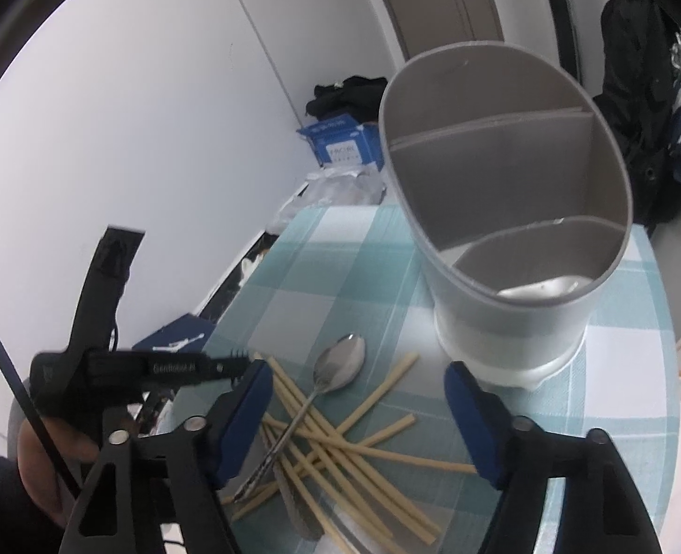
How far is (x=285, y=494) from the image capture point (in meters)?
0.161

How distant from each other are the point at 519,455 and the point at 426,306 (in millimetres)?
176

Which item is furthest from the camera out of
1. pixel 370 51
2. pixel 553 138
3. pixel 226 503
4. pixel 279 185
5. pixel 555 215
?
pixel 370 51

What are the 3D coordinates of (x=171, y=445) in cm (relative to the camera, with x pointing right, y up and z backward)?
(-4.9, -4.7, -6.1)

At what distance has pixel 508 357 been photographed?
128mm

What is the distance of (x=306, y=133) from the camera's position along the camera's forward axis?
1215 mm

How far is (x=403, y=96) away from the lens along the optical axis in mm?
117

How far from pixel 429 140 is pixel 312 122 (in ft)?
4.493

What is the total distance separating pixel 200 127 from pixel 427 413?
1.063m

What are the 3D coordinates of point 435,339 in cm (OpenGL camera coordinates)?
(7.1, -4.6, -20.4)

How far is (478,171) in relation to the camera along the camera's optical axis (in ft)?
0.384

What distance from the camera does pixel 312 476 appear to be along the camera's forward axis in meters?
0.158

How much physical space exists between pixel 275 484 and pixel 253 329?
0.156 metres

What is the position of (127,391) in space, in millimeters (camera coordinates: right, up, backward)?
(-167, -85, -165)

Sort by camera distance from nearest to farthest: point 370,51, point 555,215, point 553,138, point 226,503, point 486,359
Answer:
point 553,138 → point 555,215 → point 486,359 → point 226,503 → point 370,51

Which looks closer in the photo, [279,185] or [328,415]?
[328,415]

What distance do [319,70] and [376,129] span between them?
0.503 meters

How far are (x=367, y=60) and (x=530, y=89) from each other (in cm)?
207.0

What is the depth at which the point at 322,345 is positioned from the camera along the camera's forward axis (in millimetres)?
240

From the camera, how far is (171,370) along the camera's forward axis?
140 mm

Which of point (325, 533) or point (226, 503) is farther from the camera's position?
point (226, 503)

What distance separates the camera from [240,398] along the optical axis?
8.7 cm

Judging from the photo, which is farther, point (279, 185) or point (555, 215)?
point (279, 185)
